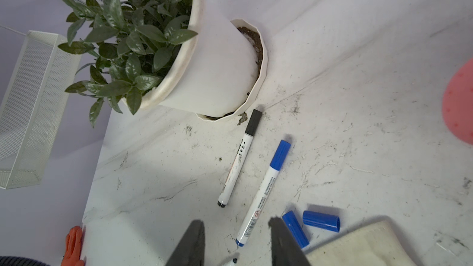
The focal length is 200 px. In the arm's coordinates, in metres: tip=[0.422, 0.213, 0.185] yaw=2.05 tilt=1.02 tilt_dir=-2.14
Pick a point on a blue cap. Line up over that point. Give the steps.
Blue cap: at (327, 222)
Going straight down, the gripper lands at: (329, 210)
Offset right in the image ≈ 0.001 m
Offset up in the image ≈ -0.009 m
Image right, in the arm's axes = (cos(yaw), sin(yaw)) = (cos(2.05), sin(2.05)) = (-0.461, 0.887)
Image up, in the arm's axes = (-sin(yaw), cos(yaw)) = (-0.887, -0.461)
Move = offset right × image right + offset up × image up = 0.001 × (-0.461, 0.887) + (-0.009) × (-0.887, -0.461) = (0.008, 0.005) m
Target = tip + move = (0.422, 0.213) + (0.008, 0.005) = (0.430, 0.218) m
Length of the move = √(0.008² + 0.005²) = 0.009 m
Already lined up (within 0.02 m)? 0.009 < 0.02, so yes
